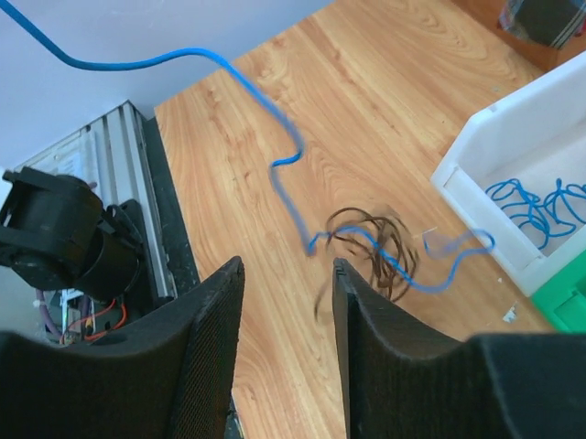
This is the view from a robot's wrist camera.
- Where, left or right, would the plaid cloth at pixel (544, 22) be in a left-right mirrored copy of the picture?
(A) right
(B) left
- B
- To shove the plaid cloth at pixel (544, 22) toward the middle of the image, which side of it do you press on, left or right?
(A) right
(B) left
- A
